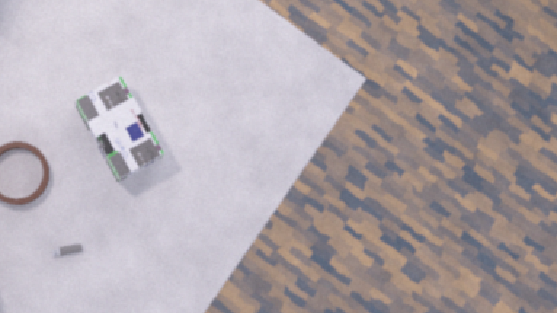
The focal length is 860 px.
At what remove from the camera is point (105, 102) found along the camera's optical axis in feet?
4.060

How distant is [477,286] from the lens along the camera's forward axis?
214.1cm

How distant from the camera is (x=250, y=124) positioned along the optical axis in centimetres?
134.9

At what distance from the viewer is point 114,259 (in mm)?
1284

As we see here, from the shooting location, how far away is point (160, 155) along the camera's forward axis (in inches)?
49.10

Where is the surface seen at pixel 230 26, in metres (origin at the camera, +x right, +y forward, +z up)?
(-0.076, 1.358, 0.204)

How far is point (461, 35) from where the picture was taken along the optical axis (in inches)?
86.58

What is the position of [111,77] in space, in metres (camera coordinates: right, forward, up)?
(-0.258, 1.310, 0.121)

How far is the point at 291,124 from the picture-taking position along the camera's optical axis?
4.473ft

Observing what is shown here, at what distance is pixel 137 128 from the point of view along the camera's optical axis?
1244mm

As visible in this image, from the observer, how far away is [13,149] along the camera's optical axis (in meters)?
1.265
